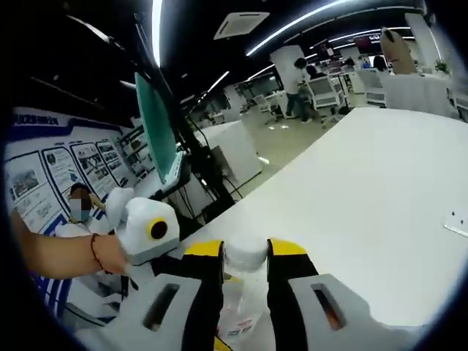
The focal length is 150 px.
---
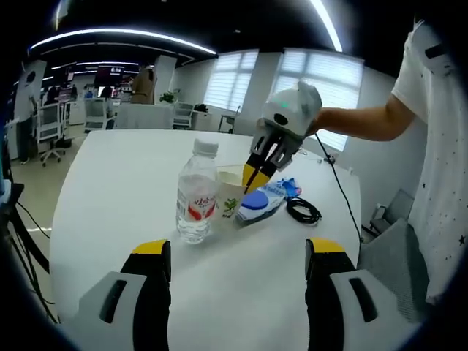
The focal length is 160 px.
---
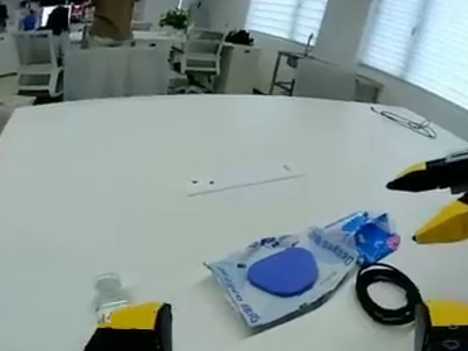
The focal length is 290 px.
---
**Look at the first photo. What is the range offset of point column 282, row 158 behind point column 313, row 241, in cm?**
Point column 282, row 158 is 201.3 centimetres farther back.

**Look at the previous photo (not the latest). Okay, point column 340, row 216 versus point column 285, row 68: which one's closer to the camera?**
Pretty sure it's point column 340, row 216.

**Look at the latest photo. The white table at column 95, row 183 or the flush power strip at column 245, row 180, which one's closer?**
The white table is closer.

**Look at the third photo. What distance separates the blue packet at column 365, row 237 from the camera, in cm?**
Maybe 46.0 centimetres.

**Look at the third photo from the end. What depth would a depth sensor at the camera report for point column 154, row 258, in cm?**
13.6 centimetres, roughly.

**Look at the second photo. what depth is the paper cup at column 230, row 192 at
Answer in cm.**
25.2 centimetres, roughly.

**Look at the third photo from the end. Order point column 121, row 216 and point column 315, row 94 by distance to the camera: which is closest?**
I'd say point column 121, row 216.

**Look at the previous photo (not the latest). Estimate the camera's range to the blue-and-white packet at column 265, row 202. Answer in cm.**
That's 41.6 centimetres.

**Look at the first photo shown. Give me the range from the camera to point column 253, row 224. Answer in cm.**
Its depth is about 31.1 centimetres.

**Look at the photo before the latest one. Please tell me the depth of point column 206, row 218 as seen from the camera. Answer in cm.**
Around 22.4 centimetres.

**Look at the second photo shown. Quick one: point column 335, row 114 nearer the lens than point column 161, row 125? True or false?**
True

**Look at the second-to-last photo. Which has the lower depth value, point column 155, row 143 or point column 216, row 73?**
The closer one is point column 155, row 143.

